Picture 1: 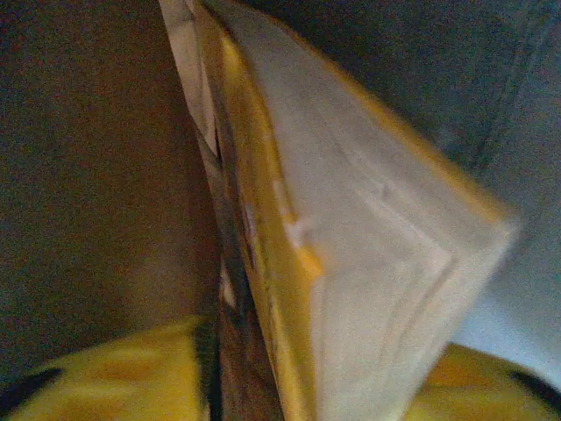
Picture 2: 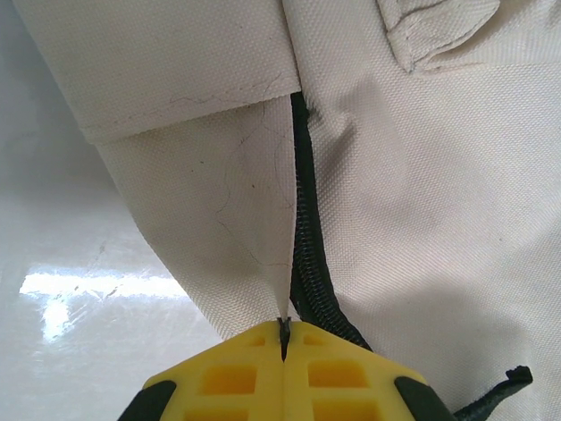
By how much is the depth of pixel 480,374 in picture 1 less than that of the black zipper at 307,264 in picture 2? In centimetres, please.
3.3 cm

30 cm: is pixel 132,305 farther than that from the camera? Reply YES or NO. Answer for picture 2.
NO

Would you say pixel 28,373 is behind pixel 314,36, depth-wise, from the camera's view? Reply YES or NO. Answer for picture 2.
YES

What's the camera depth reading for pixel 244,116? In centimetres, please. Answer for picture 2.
9.1 cm

